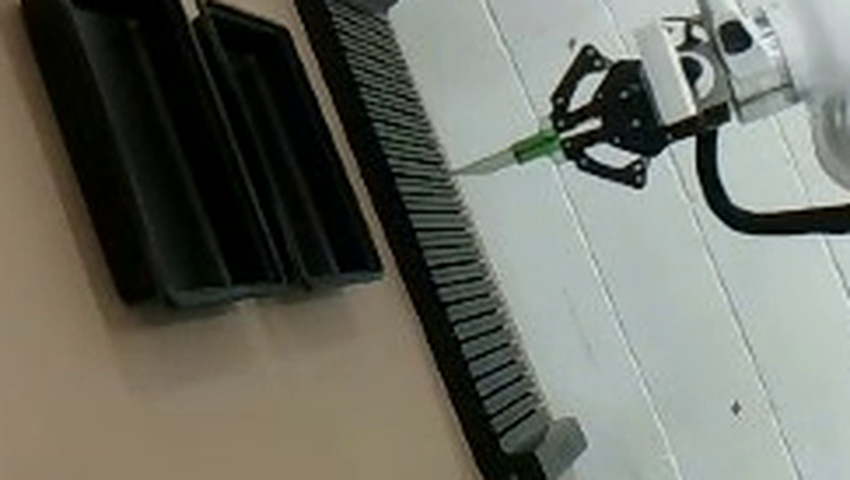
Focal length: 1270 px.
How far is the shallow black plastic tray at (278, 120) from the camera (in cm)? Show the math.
Actual size ~ 18.5 cm
Edges: (232, 8), (340, 282)
Apparent size = sqrt((340 - 232)**2 + (282 - 8)**2) = 295 px
Depth = focal length * actual size / apparent size = 1270 * 18.5 / 295 = 79.6 cm
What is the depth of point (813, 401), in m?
2.072
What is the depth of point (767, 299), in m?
2.083
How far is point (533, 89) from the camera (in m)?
2.187
